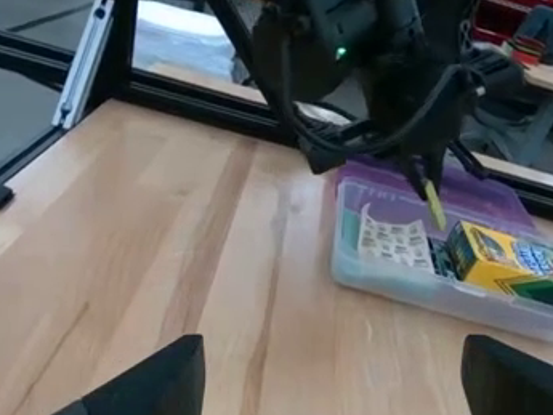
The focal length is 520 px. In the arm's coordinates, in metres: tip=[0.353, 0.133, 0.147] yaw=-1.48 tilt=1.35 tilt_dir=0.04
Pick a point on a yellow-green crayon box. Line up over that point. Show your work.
Yellow-green crayon box: pixel (502, 263)
Where the gripper would land: below the picture
Error right in the picture ≈ 0.189 m
Error up in the picture ≈ 0.260 m
Picture right, in the arm's axes = (cos(yaw), sin(yaw)) = (cos(-1.48), sin(-1.48)) = (0.091, -0.996)
Picture up, in the arm's axes = (-sin(yaw), cos(yaw)) = (0.996, 0.091)
Move = error right · picture right + error up · picture up = 0.189 · (0.091, -0.996) + 0.260 · (0.996, 0.091) = (0.276, -0.165) m
Goal = tip + move = (0.353, 0.133) + (0.276, -0.165) = (0.629, -0.032) m
Distance to move = √(0.276² + (-0.165)²) = 0.322 m
Lined up before the move (within 0.02 m)? 0.322 ≥ 0.02, so no
